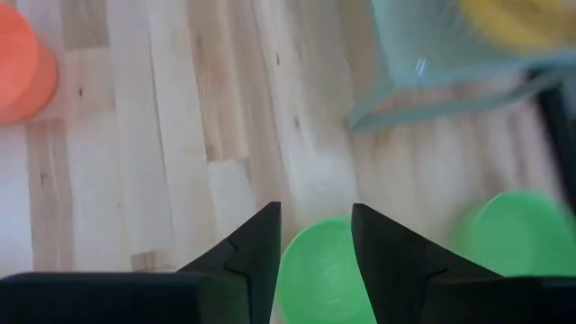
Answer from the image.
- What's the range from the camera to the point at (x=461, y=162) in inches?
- 13.3 inches
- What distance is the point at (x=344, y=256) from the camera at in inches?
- 12.0 inches
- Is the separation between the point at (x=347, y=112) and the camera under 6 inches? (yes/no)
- no
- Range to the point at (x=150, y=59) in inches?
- 12.6 inches
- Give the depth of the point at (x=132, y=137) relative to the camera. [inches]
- 12.0 inches
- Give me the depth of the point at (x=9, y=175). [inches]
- 11.3 inches
